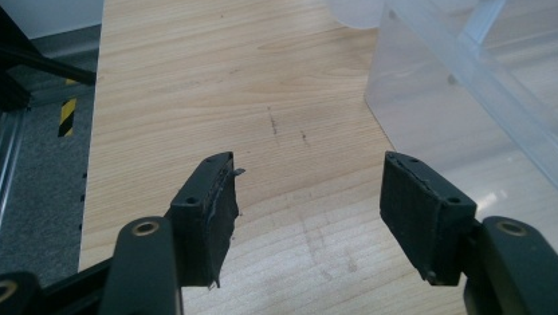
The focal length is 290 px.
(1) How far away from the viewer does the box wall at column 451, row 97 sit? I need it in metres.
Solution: Roughly 0.146 m.
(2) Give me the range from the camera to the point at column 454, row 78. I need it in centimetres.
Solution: About 14.0 cm from the camera.
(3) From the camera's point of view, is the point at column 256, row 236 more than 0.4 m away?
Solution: nope
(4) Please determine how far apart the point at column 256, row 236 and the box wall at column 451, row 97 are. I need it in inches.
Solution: Looks like 5.4 in.
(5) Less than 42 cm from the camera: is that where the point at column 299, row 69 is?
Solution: yep
